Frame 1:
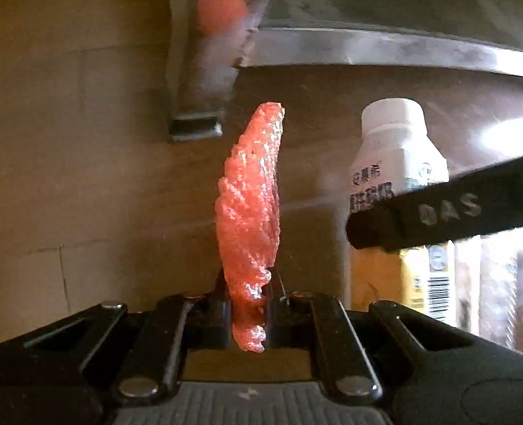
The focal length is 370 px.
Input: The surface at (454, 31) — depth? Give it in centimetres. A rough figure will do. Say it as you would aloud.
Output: eighteen centimetres
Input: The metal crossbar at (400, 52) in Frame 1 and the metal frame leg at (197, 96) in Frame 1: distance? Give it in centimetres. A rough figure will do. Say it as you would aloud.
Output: eleven centimetres
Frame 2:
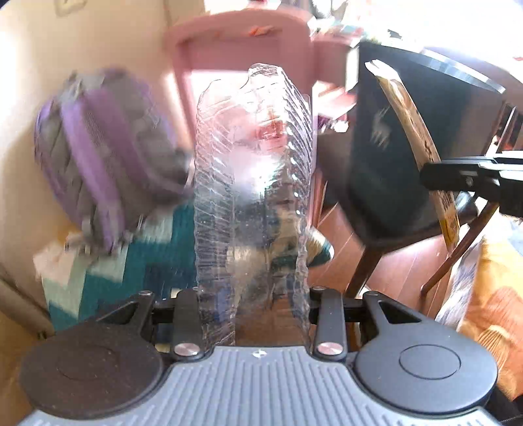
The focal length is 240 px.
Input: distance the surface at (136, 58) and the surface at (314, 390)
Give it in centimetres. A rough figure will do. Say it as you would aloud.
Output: eighty centimetres
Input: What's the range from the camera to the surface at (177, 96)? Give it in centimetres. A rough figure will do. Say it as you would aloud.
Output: seventy-one centimetres
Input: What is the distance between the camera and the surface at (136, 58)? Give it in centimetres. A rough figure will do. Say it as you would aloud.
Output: fifty-four centimetres
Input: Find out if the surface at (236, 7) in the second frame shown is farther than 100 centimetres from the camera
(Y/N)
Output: N
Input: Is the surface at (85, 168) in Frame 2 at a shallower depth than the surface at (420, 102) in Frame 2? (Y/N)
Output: N
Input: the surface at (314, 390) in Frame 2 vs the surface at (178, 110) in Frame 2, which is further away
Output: the surface at (178, 110) in Frame 2
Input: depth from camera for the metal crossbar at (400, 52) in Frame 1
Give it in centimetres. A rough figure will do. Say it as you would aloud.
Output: eighteen centimetres
